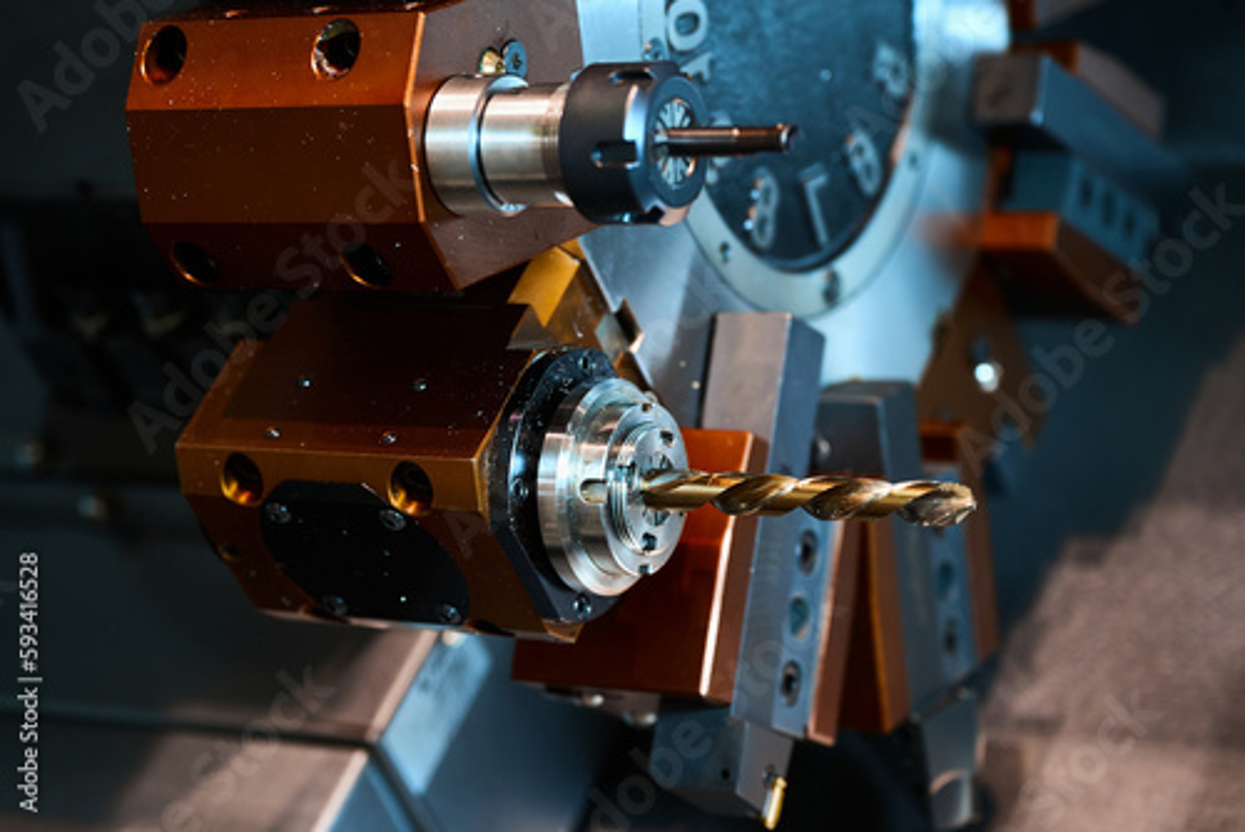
Not the pixel distance, the real one: how far is the silver metal cylinder at (606, 486) from the gold-coated twist drill bit at (810, 496)? Tell me briefly.
Answer:
Close to 5.8 cm.
From end to end, how long is the silver metal cylinder at (606, 486)? Tell me briefly.
Answer:
Roughly 6.1 cm.
How wide must the gripper open to fit around the gold-coated twist drill bit? Tell me briefly.
Answer:
Roughly 1.0 cm.
How far into the scene is the black machined face plate at (362, 554), counting from the camera? Tell me briefly.
Answer:
Approximately 69.0 cm.
